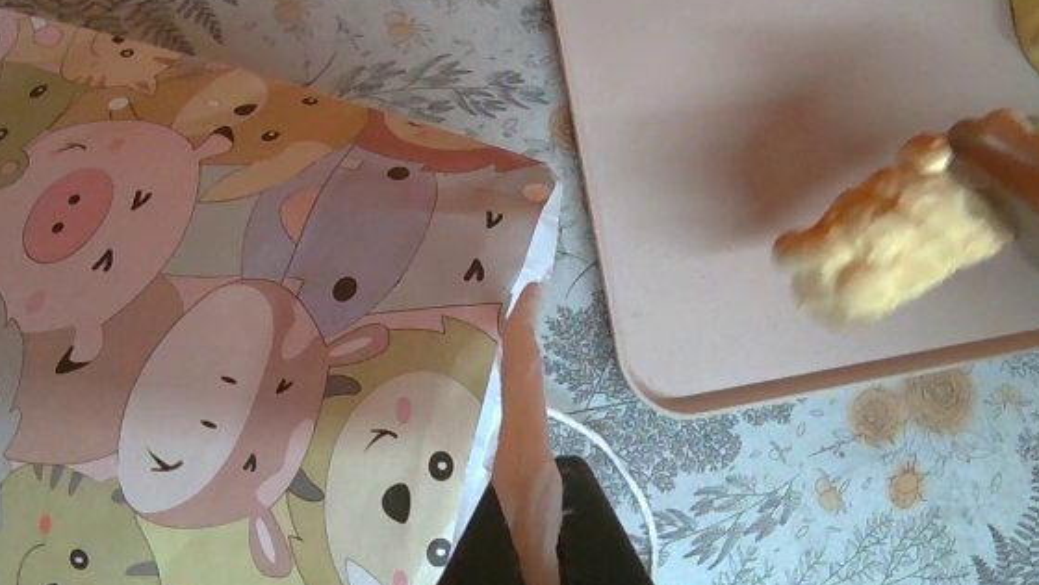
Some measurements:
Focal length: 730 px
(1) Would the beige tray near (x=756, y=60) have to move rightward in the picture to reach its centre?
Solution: no
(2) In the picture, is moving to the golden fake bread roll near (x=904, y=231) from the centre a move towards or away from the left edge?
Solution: away from
